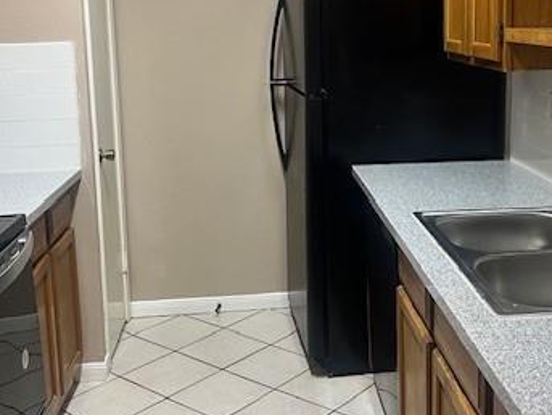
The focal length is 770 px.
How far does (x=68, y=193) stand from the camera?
3099 millimetres

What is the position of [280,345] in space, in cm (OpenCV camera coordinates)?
(3, 62, 361)

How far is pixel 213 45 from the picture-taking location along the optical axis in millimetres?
3705

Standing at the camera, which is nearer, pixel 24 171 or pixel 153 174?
pixel 24 171

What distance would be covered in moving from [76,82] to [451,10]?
58.2 inches

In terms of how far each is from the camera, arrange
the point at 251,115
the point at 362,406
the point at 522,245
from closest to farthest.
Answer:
the point at 522,245 → the point at 362,406 → the point at 251,115

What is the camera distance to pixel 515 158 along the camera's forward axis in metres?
2.94

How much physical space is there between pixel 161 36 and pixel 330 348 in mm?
1656

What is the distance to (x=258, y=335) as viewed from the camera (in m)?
3.72

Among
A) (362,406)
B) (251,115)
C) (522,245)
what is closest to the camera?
(522,245)

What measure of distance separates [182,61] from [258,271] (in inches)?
43.9

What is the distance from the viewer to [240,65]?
3.73 metres

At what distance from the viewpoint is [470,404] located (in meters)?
1.57

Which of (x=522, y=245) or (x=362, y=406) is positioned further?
(x=362, y=406)

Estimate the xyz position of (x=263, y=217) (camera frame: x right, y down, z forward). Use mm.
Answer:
(-62, 49, 3924)

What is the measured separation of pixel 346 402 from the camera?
3.06 meters

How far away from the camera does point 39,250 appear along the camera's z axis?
8.95ft

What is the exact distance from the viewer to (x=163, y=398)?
3193 mm

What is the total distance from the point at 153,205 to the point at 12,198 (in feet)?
3.89

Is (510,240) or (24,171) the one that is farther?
(24,171)

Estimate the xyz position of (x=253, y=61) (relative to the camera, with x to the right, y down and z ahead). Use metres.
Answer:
(-0.11, -0.71, 3.72)

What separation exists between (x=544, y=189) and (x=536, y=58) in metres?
0.51

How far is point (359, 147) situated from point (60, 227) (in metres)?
1.17
